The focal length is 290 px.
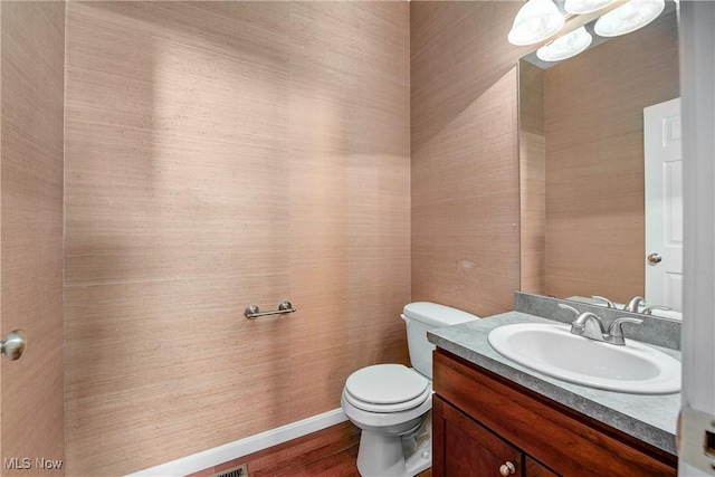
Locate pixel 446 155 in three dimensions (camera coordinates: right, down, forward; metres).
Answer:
(0.52, -0.48, 1.70)

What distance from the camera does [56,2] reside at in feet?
3.67

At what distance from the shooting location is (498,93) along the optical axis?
1404 millimetres

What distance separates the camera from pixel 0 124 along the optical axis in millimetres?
825

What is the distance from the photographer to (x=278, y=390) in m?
1.59

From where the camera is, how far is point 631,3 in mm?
986

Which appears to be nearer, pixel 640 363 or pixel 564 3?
pixel 640 363

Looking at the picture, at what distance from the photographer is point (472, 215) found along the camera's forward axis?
1.54 m

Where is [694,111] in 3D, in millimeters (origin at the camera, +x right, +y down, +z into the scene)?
(305, -115, 264)

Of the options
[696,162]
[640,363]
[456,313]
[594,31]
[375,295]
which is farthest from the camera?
[375,295]

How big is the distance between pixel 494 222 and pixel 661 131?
0.64 m

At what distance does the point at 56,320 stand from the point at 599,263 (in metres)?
2.09

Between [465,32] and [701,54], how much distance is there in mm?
1637

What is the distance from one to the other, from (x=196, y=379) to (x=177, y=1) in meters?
1.78

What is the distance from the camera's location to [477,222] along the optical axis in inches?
59.4

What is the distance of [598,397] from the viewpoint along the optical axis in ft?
2.10

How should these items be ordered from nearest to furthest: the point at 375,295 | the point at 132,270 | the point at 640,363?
the point at 640,363 → the point at 132,270 → the point at 375,295

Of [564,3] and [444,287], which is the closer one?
[564,3]

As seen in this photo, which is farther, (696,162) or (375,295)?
(375,295)

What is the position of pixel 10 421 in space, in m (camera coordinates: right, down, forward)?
(-0.99, 0.52, 0.83)

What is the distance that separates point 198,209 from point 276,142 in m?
0.53

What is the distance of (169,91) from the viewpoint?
1340 millimetres

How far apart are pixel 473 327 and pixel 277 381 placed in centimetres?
109
